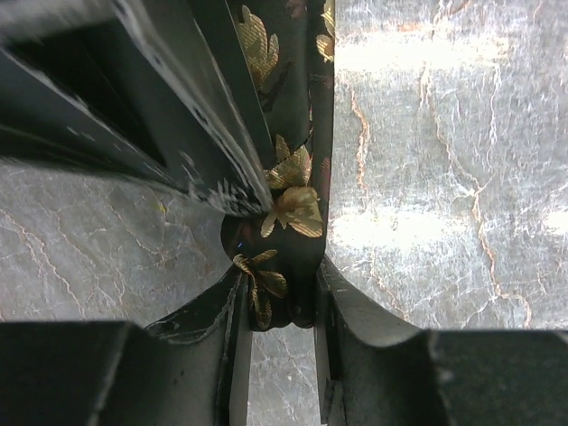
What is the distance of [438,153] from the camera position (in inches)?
5.77

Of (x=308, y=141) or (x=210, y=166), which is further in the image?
(x=308, y=141)

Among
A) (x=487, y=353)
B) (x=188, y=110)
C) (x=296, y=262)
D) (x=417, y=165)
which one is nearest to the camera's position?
(x=487, y=353)

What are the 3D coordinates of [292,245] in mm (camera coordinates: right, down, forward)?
(3, 11, 127)

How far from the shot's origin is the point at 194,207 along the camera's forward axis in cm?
15.2

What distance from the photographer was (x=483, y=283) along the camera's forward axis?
16.2cm

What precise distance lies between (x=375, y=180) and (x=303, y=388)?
0.357 feet

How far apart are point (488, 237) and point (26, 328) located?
6.63 inches

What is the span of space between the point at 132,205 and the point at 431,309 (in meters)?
0.143

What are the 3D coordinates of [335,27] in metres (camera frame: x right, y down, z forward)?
(0.020, -0.071, 0.135)

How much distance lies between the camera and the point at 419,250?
0.517ft

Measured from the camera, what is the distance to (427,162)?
14.8 cm

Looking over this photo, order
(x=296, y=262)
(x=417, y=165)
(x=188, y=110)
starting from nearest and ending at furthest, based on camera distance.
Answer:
1. (x=188, y=110)
2. (x=296, y=262)
3. (x=417, y=165)

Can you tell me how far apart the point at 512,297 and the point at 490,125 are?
0.267ft

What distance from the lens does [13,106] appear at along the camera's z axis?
0.074 metres

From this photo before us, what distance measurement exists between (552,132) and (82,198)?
0.654 feet

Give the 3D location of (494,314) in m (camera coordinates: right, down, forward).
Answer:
(0.100, 0.048, 0.166)

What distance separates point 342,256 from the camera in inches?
6.24

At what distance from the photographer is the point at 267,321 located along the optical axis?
0.128 m

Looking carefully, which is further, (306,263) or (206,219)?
(206,219)

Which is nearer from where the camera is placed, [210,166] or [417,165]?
[210,166]

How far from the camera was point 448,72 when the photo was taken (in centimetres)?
13.9

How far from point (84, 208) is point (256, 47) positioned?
0.325 feet
